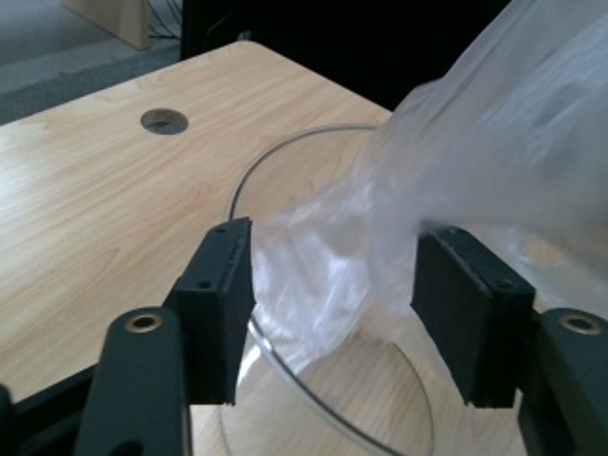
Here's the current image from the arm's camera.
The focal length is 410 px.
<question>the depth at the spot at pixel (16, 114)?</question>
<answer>approximately 134.8 cm</answer>
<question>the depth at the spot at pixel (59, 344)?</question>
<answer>approximately 25.4 cm</answer>
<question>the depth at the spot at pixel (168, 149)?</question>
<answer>approximately 40.6 cm</answer>
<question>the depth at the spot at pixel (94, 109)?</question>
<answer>approximately 42.3 cm</answer>
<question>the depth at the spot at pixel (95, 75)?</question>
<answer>approximately 161.0 cm</answer>
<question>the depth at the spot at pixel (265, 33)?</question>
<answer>approximately 149.3 cm</answer>
